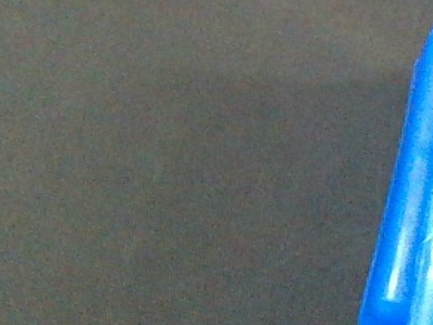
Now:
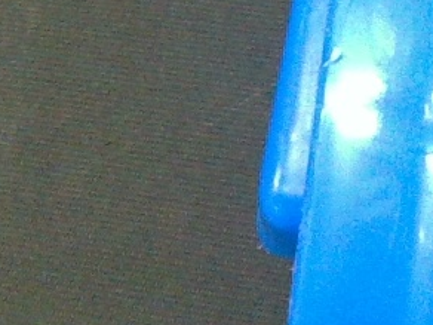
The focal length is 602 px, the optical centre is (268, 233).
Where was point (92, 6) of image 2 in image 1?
[202, 169]
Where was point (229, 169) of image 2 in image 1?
[291, 296]
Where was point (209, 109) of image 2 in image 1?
[281, 251]
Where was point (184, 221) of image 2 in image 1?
out of view
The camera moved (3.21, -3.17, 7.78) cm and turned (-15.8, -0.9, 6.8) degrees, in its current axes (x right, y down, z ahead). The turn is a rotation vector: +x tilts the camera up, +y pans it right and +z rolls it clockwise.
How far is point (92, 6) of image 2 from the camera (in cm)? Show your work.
Match in image 1: (202, 169)
Lens distortion: small
Corrected for the turn = (202, 169) rotated by (15.8, 0.9, -6.8) degrees = (189, 1)
Parallax in x = 189 − 92 = 97 px
Pixels from centre = 189 − 268 = -79 px
Depth = (focal length × move right − pixels from centre × move ahead) ÷ parallax = (602 × 3.21 − (-79) × 7.78) ÷ 97 = (1932.42 − (-614.62)) ÷ 97 = 2547.04 ÷ 97 = 26.3 cm
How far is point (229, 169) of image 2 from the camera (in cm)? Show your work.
Match in image 1: (291, 296)
Lens distortion: small
Corrected for the turn = (291, 296) rotated by (15.8, 0.9, -6.8) degrees = (298, 125)
Parallax in x = 298 − 229 = 69 px
Pixels from centre = 298 − 268 = 30 px
Depth = (focal length × move right − pixels from centre × move ahead) ÷ parallax = (602 × 3.21 − 30 × 7.78) ÷ 69 = (1932.42 − 233.4) ÷ 69 = 1699.02 ÷ 69 = 24.6 cm
